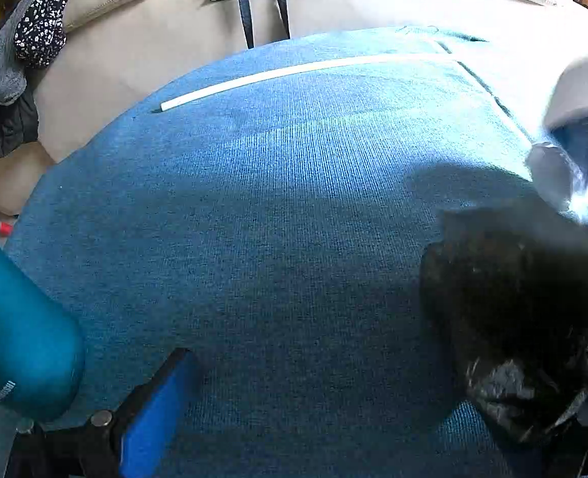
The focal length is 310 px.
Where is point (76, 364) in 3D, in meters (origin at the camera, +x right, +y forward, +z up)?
(-0.104, 0.111, -0.055)

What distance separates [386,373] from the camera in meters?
0.104

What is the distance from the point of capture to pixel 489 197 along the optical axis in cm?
15.7

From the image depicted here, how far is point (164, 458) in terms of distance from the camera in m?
0.089

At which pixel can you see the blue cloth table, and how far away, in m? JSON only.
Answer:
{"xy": [280, 219], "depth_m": 0.158}

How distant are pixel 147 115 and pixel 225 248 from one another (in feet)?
0.696

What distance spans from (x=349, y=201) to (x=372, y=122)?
8.9cm

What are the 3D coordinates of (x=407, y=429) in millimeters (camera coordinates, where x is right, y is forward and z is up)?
(39, 89, -66)

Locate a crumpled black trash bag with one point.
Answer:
(533, 320)

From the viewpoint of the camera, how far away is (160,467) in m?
0.087

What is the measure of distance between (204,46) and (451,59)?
404 mm

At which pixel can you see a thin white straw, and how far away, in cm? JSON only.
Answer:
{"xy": [304, 69], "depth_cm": 29.7}

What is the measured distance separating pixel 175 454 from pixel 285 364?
57mm

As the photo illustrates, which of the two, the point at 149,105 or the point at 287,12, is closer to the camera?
the point at 149,105

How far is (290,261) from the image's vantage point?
0.141 m

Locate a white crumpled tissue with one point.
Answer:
[551, 168]

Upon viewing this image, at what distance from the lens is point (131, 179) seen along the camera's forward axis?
0.200 metres

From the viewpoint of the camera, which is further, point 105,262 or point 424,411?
point 105,262

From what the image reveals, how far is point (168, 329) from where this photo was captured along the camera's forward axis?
124 mm

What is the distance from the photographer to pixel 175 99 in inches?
11.05

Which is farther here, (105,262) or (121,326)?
(105,262)
